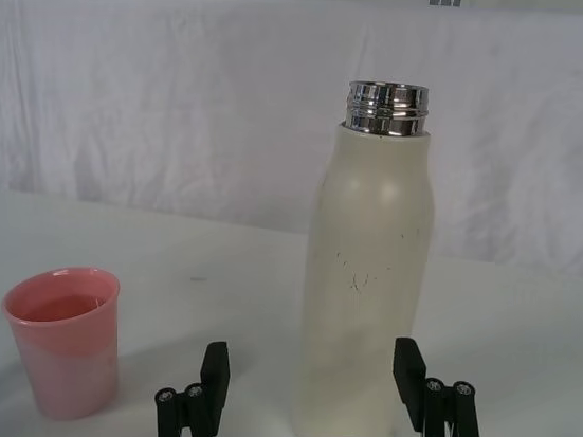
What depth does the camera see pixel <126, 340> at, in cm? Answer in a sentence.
In this image, the depth of pixel <126, 340> is roughly 36.8 centimetres.

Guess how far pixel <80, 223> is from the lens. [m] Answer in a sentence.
The z-distance from the camera to pixel <80, 223> is 0.614 metres.

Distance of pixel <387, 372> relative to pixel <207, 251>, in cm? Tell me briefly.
Straight-line distance, pixel <207, 251> to pixel <387, 372>: 34.6 centimetres.

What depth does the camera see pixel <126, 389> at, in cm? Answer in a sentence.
The estimated depth of pixel <126, 389> from the camera is 31.4 centimetres.

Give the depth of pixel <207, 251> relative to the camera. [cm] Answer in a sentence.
Relative to the camera, pixel <207, 251> sits at a depth of 54.3 centimetres.

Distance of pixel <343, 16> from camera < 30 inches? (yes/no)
Yes

